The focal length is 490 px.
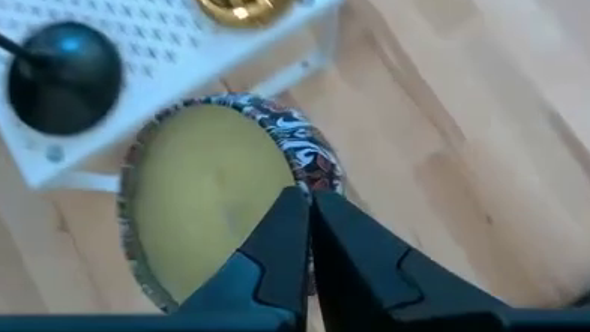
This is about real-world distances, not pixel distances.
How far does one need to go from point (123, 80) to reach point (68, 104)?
0.03 meters

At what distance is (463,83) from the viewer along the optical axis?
0.41 m

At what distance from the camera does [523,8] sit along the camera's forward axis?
420mm

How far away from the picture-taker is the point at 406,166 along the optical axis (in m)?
0.41

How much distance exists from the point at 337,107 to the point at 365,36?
0.07m

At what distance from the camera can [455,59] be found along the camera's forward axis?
1.369 ft

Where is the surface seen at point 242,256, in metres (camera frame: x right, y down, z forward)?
(-0.008, 0.013, 0.074)

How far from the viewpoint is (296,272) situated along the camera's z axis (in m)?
0.07

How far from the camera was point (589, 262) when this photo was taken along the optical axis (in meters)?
0.40

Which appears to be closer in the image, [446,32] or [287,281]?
[287,281]

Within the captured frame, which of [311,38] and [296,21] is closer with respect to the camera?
[296,21]

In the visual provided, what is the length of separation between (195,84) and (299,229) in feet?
0.69

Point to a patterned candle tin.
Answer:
(216, 185)

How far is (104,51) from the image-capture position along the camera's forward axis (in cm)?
27.1

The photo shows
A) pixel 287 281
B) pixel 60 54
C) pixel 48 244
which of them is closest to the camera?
pixel 287 281

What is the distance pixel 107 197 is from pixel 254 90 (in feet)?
0.50

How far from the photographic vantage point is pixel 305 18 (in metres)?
0.28

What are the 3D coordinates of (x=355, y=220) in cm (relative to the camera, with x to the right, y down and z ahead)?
(1.1, 0.9, 8.9)
